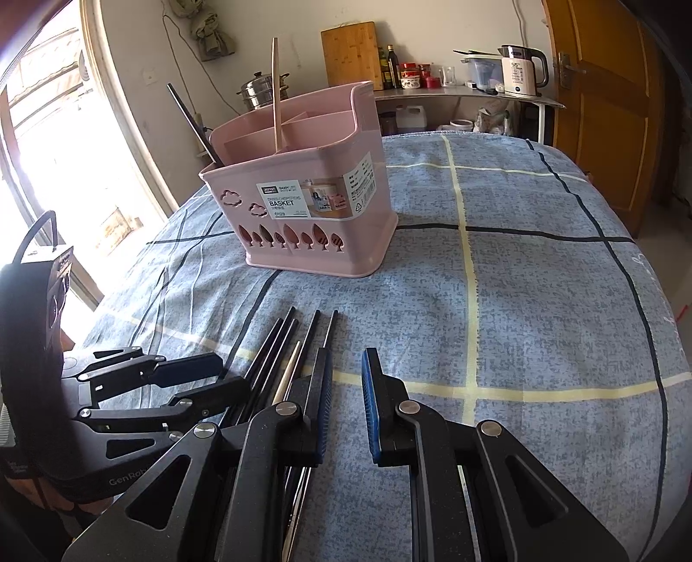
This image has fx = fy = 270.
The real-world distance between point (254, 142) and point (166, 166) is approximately 1299 millimetres.
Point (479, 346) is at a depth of 146 millimetres.
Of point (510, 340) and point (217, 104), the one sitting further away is point (217, 104).
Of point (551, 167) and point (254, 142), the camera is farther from point (551, 167).
